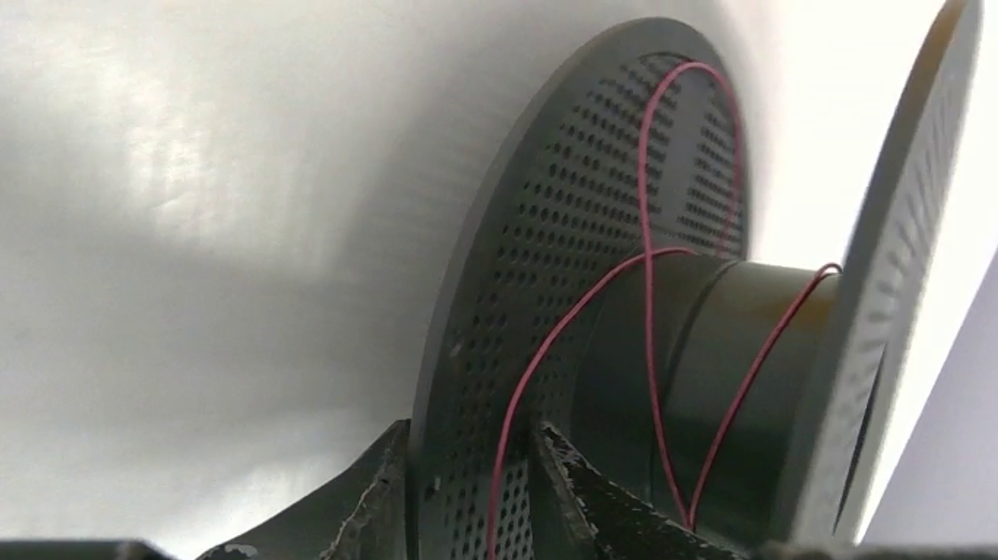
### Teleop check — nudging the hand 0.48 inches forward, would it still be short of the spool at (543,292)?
yep

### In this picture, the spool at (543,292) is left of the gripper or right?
right

